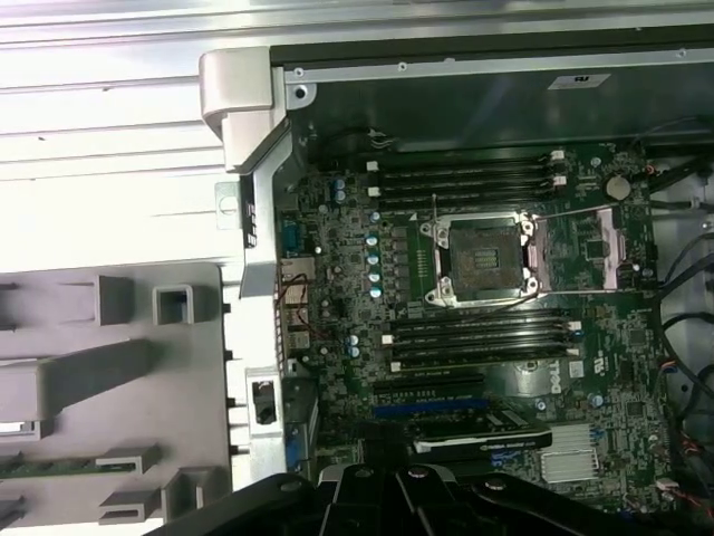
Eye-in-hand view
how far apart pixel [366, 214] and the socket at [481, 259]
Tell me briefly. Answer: Looks like 10.0 cm.
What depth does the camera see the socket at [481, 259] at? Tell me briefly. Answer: 35.9 cm, roughly.
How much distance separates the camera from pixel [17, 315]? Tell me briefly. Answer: Depth: 36.3 cm.
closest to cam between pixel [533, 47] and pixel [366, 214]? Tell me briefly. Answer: Pixel [533, 47], I think.
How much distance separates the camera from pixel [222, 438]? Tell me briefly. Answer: That's 36.4 cm.
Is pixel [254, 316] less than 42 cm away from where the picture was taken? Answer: yep
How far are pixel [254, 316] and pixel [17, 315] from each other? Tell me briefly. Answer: I get 28.4 cm.
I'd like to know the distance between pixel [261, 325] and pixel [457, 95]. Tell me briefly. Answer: That's roughly 16.6 cm.
